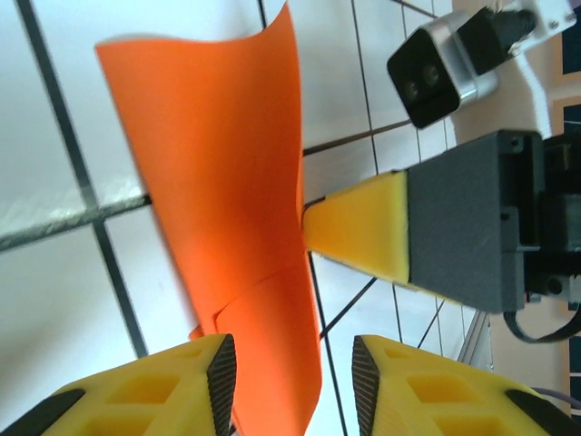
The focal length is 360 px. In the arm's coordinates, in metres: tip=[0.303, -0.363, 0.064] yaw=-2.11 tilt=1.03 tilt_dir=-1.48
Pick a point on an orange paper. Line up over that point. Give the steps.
Orange paper: at (209, 109)
Where the gripper would land: (170, 323)
Offset right in the picture ≈ 0.011 m
Offset up in the picture ≈ 0.079 m
Picture right, in the arm's axes = (cos(yaw), sin(yaw)) = (cos(-2.11), sin(-2.11)) = (-0.513, -0.858)
Picture up, in the arm's axes = (-sin(yaw), cos(yaw)) = (0.858, -0.513)
Move = offset right * picture right + offset up * picture up = 0.011 * (-0.513, -0.858) + 0.079 * (0.858, -0.513) = (0.062, -0.050) m
Goal = tip + move = (0.303, -0.363) + (0.062, -0.050) = (0.365, -0.413) m
Length of the move = sqrt(0.062^2 + (-0.050)^2) = 0.080 m
Lined up already (within 0.02 m)? 0.080 >= 0.02, so no
